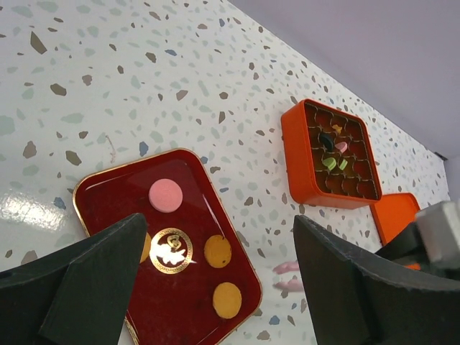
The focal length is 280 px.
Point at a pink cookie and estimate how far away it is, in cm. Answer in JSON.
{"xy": [166, 195], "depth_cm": 36.6}
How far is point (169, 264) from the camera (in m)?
0.343
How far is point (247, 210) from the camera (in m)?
0.432
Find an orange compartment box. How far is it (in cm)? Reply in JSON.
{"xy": [297, 152], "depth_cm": 48.7}
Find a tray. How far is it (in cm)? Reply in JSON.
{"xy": [116, 194], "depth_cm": 33.9}
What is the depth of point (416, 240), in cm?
24.2
